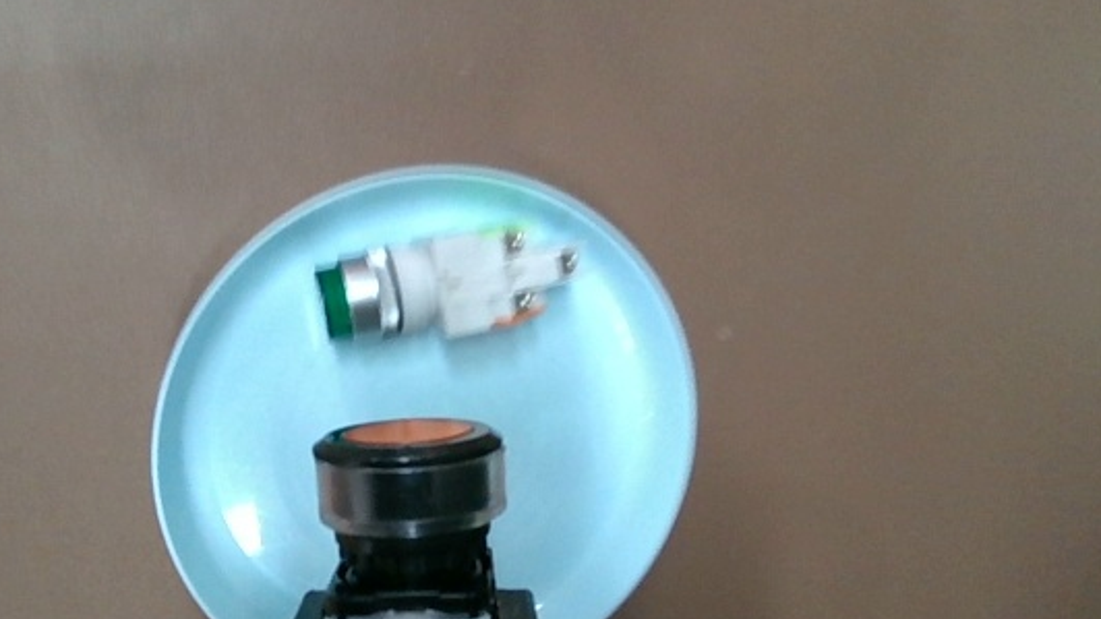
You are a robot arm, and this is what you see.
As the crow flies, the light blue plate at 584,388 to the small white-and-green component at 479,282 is 0.072 m.
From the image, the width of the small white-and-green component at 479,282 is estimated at 0.030 m.
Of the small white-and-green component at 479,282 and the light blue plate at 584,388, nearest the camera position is the small white-and-green component.
